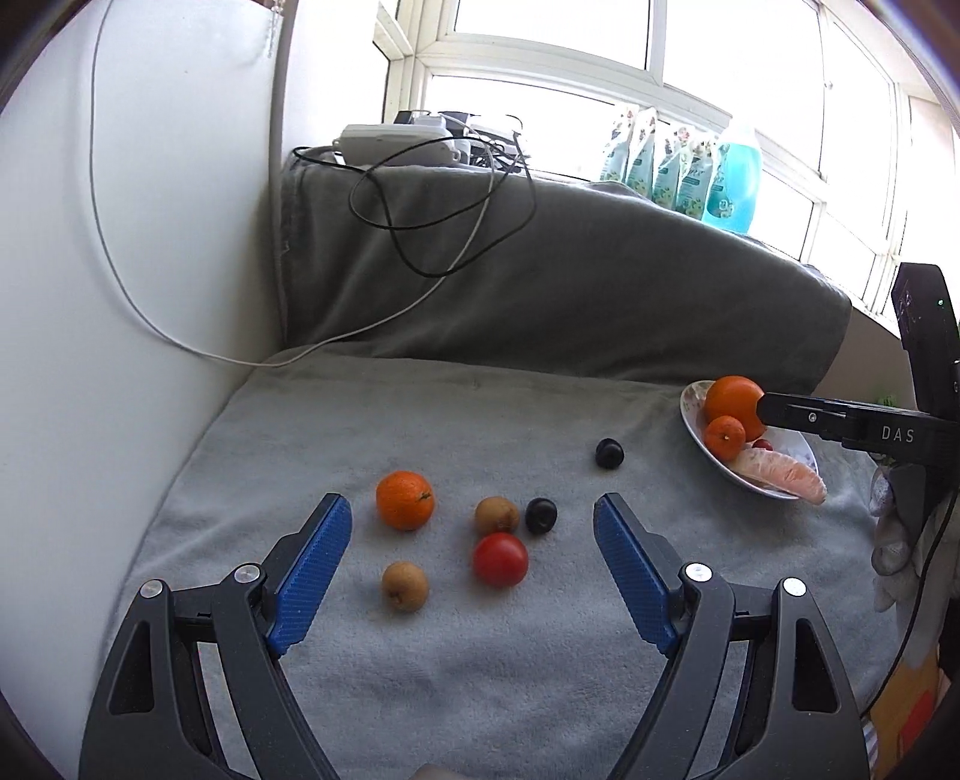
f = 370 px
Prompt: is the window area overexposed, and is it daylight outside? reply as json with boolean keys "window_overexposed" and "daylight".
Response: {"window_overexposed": true, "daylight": true}

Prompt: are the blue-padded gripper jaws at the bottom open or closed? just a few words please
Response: wide open

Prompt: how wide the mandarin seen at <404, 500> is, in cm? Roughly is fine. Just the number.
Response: 4

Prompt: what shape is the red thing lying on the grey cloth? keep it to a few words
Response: round, like a ball

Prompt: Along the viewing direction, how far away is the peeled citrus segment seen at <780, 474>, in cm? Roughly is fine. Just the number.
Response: 24

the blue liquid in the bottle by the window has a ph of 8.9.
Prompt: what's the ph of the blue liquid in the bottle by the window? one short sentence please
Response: the blue liquid has a ph of 8.9.

